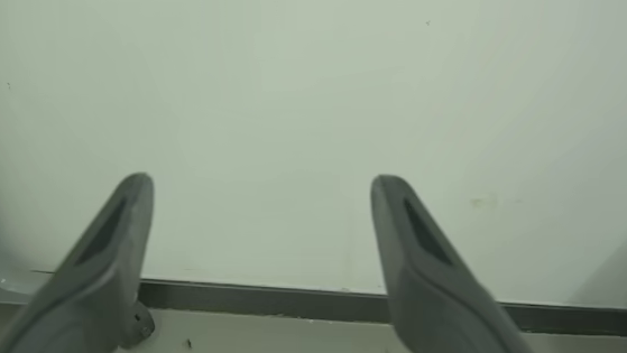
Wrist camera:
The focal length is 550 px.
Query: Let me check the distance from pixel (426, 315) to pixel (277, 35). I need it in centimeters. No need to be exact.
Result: Around 49 cm.
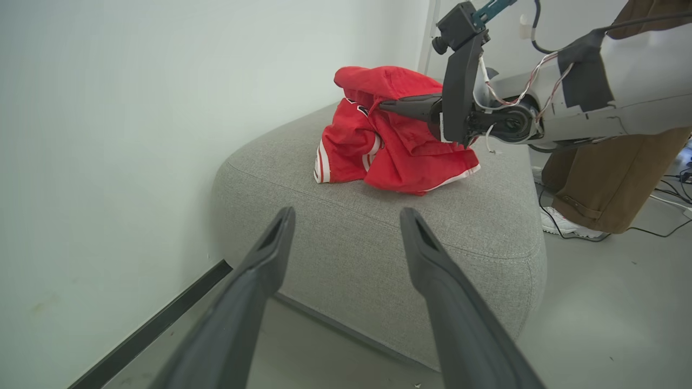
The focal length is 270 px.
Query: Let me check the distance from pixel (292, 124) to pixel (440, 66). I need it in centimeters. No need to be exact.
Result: Around 89 cm.
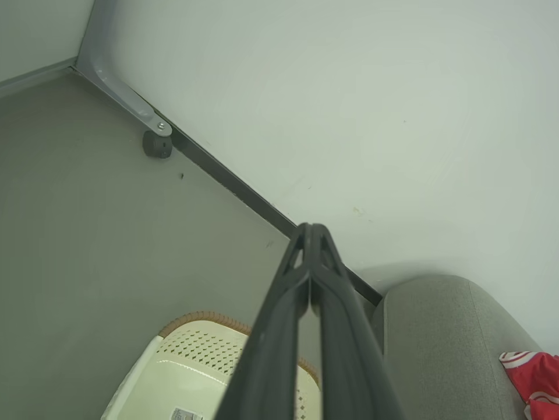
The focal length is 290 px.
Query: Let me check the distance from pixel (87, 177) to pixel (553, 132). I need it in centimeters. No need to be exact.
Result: Around 83 cm.
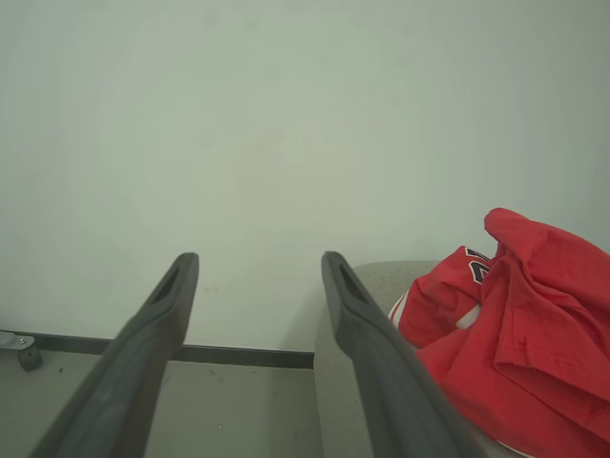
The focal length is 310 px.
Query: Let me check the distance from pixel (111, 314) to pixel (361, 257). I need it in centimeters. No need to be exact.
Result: Around 57 cm.
